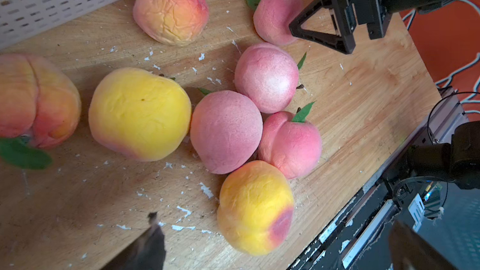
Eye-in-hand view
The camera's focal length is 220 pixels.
jaw alignment to the yellow peach at (141, 105) - Left: 10 centimetres / up: 2 centimetres
jaw alignment to the orange peach at (171, 8) - Left: 9 centimetres / up: 8 centimetres
side shift to align with the green leaf at (13, 149) - Left: 18 centimetres
